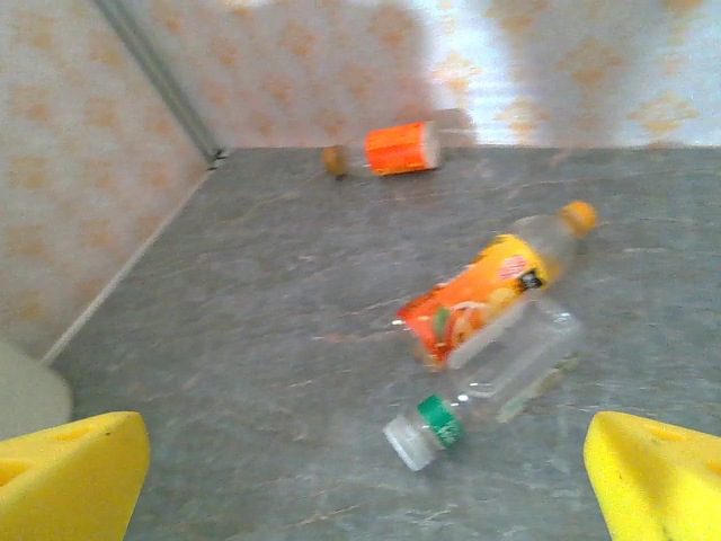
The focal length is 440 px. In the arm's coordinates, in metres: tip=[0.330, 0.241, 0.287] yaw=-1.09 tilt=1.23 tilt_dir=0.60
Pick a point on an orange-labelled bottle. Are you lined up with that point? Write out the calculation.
Orange-labelled bottle: pixel (484, 295)
Where the gripper would land if lowered straight down: below the picture
Offset right in the picture ≈ 0.032 m
Offset up in the picture ≈ 0.191 m
Picture right, in the arm's axes = (cos(yaw), sin(yaw)) = (cos(-1.09), sin(-1.09)) = (0.462, -0.887)
Picture up, in the arm's axes = (-sin(yaw), cos(yaw)) = (0.887, 0.462)
Move = offset right × picture right + offset up × picture up = 0.032 × (0.462, -0.887) + 0.191 × (0.887, 0.462) = (0.184, 0.060) m
Target = tip + move = (0.330, 0.241) + (0.184, 0.060) = (0.514, 0.301) m
Length of the move = √(0.184² + 0.060²) = 0.194 m
Lined up (within 0.02 m)? 0.194 ≥ 0.02, so no
